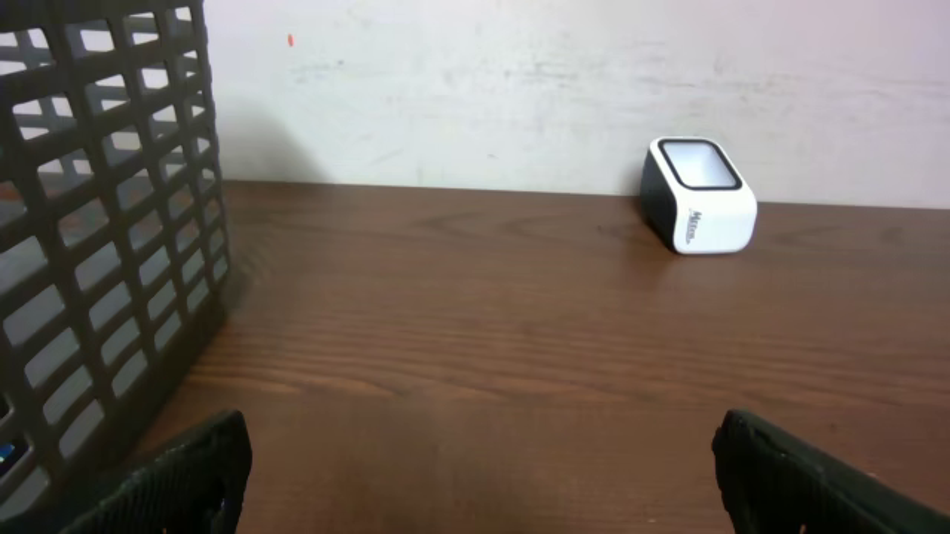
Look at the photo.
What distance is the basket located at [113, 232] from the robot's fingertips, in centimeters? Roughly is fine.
Around 22 cm to the basket located at [113, 232].
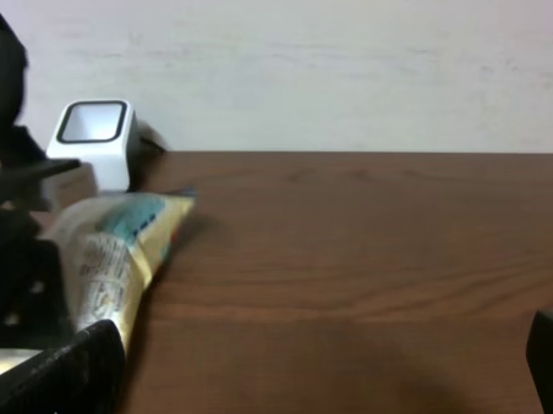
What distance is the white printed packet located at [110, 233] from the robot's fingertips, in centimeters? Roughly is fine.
Around 27 cm to the white printed packet located at [110, 233].
